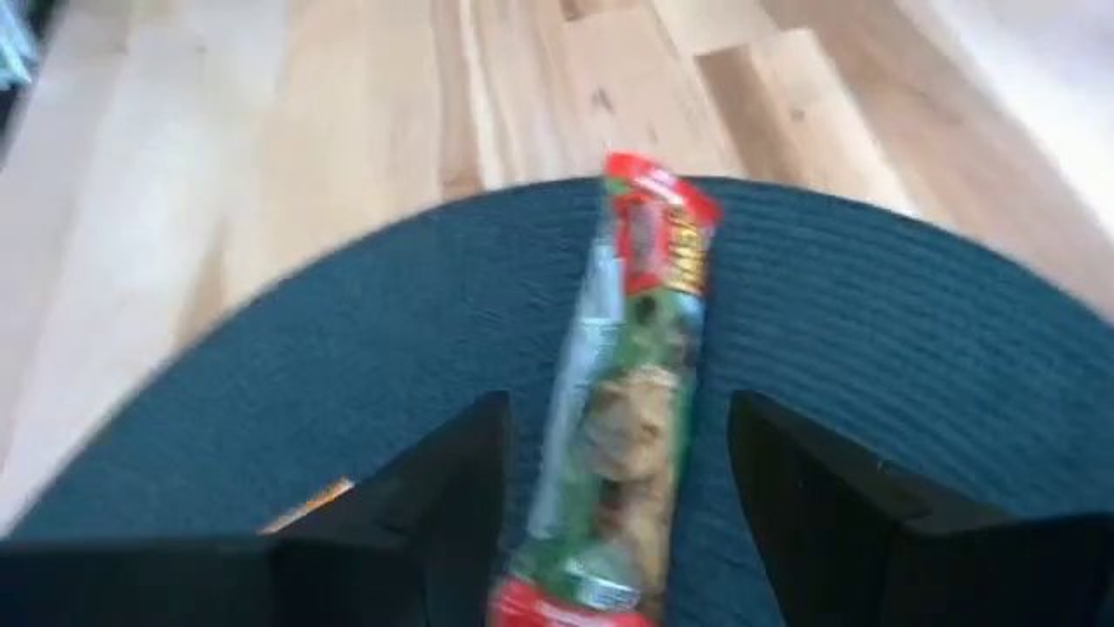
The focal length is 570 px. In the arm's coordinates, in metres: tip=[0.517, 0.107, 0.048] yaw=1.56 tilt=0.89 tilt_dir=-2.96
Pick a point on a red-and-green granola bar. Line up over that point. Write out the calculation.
Red-and-green granola bar: at (622, 392)
Where the gripper would land: (631, 444)
Offset right in the image ≈ -0.002 m
Offset up in the image ≈ 0.012 m
Image right, in the arm's axes = (cos(yaw), sin(yaw)) = (cos(1.56), sin(1.56)) = (0.011, 1.000)
Image up, in the arm's axes = (-sin(yaw), cos(yaw)) = (-1.000, 0.011)
Move = offset right × image right + offset up × image up = -0.002 × (0.011, 1.000) + 0.012 × (-1.000, 0.011) = (-0.012, -0.002) m
New position = tip + move = (0.517, 0.107) + (-0.012, -0.002) = (0.505, 0.105) m
Length of the move = √((-0.012)² + (-0.002)²) = 0.012 m
Lined up already (within 0.02 m)? 0.012 < 0.02, so yes
